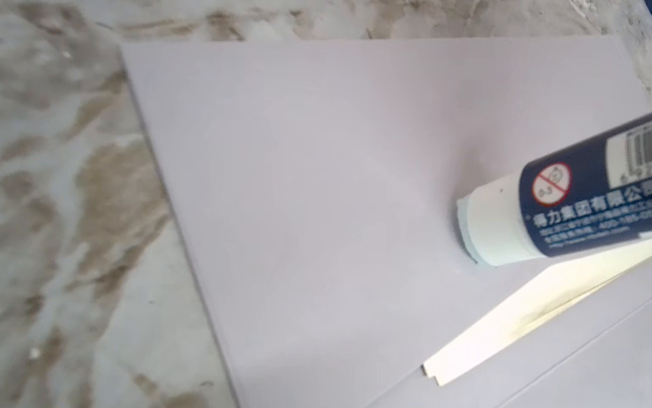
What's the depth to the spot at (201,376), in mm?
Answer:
~89 mm.
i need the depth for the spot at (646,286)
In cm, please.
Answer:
~15.6 cm.
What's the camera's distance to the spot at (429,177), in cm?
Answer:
~13.1 cm.
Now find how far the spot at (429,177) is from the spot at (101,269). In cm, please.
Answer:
~8.9 cm.
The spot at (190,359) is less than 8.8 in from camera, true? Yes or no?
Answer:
Yes.
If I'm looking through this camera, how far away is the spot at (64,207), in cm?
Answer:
~9.3 cm.
